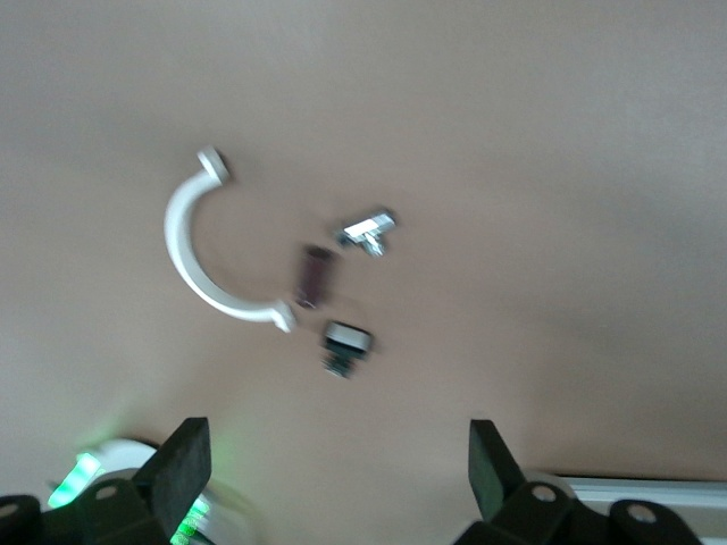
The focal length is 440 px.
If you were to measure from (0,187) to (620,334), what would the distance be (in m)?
0.691

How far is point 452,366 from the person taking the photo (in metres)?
0.499

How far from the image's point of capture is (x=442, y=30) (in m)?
0.364

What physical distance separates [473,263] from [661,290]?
184 millimetres

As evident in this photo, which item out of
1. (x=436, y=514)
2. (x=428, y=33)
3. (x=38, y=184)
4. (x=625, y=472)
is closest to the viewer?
(x=428, y=33)

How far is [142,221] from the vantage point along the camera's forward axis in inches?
18.90

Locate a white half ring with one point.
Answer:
(190,257)

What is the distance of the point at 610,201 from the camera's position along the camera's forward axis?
15.76 inches

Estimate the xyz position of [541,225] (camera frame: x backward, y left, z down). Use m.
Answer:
(-0.418, -0.166, -0.050)

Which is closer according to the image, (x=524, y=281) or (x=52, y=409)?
(x=524, y=281)

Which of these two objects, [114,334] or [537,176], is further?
[114,334]

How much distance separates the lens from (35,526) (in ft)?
0.330

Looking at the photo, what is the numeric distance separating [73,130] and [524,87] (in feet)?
1.449

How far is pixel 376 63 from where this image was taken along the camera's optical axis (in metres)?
0.381

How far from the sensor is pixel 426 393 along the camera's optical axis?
519 millimetres

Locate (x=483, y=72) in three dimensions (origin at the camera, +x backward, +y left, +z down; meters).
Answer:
(-0.372, -0.099, -0.175)

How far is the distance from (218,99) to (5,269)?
1.193 ft

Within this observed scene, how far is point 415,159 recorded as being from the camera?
410 millimetres
